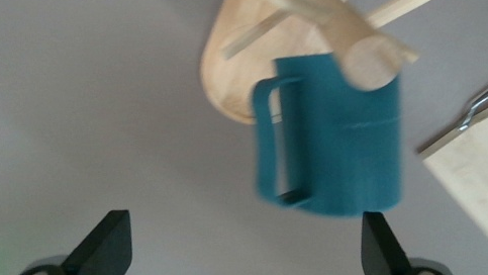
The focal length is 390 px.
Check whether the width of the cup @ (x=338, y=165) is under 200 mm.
Yep.
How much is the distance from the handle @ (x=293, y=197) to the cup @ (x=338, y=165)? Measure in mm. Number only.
35
